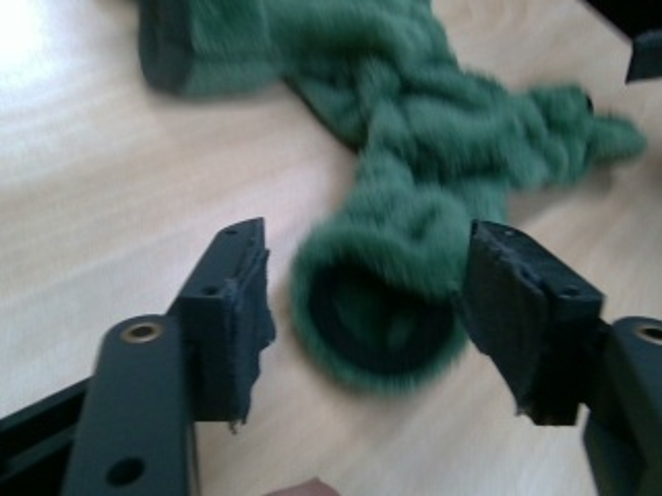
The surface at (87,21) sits 0.170 m from the camera.
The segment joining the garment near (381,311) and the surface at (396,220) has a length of 0.030 m.
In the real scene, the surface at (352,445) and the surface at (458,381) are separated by 0.046 m, point to point.
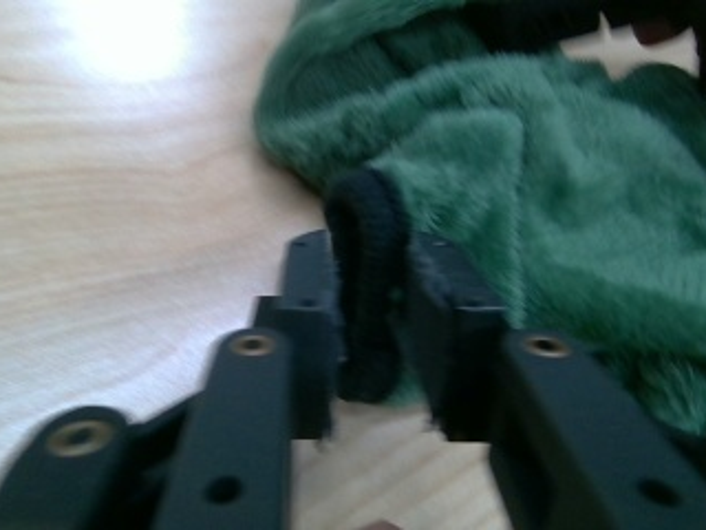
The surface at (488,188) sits 0.122 m from the camera.
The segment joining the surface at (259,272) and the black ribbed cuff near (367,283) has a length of 0.041 m.
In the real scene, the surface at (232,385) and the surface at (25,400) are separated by 0.062 m, point to point.
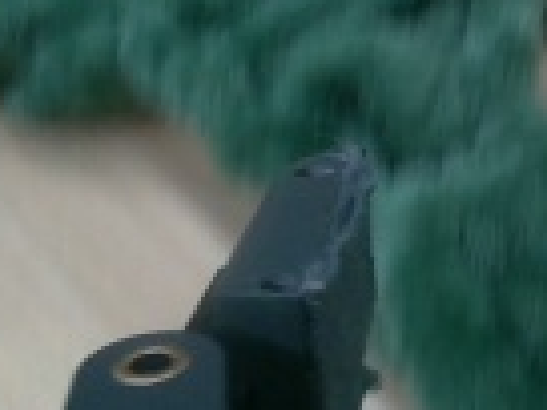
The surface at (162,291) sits 0.201 m from the camera.
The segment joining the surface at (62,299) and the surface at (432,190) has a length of 0.105 m.
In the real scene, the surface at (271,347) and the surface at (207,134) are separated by 0.112 m, point to point.
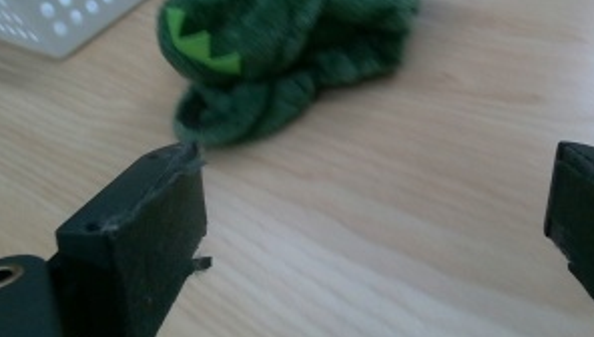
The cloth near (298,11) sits 0.231 m from the camera.
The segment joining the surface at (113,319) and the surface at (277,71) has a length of 0.190 m.
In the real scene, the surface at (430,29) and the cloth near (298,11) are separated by 0.097 m, point to point.
